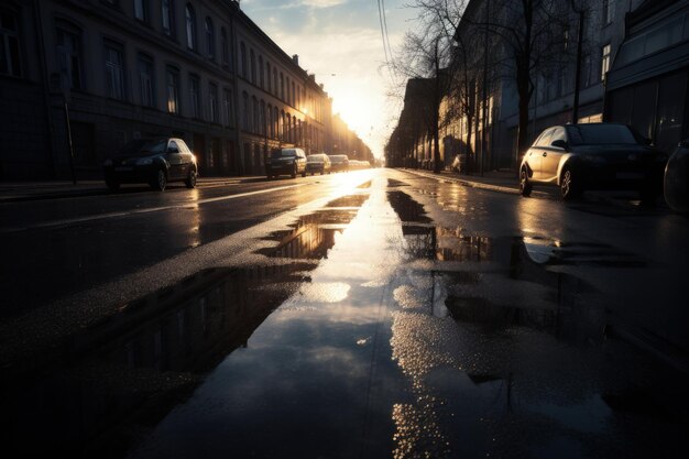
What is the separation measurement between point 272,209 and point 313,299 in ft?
19.3

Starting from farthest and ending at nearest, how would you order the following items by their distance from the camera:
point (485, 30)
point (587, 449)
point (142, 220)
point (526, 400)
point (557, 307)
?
point (485, 30) → point (142, 220) → point (557, 307) → point (526, 400) → point (587, 449)

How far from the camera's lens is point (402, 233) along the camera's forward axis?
520 cm

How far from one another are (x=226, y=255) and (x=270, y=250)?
0.43 metres

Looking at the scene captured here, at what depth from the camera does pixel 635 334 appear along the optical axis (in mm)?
2068

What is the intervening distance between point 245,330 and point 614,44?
26974 millimetres

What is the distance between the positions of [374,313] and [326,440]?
1.11 metres

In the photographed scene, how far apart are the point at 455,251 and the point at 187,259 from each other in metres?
2.33

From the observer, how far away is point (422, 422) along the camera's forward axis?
1.32 metres

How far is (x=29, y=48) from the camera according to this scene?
16750 mm

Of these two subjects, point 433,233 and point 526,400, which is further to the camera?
point 433,233

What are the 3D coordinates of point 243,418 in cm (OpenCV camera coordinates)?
(-29, 55, 132)

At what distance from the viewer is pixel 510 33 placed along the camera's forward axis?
21922mm

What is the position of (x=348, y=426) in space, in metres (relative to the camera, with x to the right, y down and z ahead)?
(0.01, 0.56, 1.30)

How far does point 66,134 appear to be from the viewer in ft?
58.9

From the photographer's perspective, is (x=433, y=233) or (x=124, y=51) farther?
(x=124, y=51)

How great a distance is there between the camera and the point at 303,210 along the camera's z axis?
317 inches

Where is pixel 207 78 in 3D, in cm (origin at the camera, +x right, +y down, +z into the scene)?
(-922, -1014, 3073)

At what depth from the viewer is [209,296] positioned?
8.64ft

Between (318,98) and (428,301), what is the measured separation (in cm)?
6953

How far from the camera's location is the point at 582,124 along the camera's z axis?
34.1 ft

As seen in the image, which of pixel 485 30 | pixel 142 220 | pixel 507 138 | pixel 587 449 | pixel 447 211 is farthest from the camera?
pixel 507 138
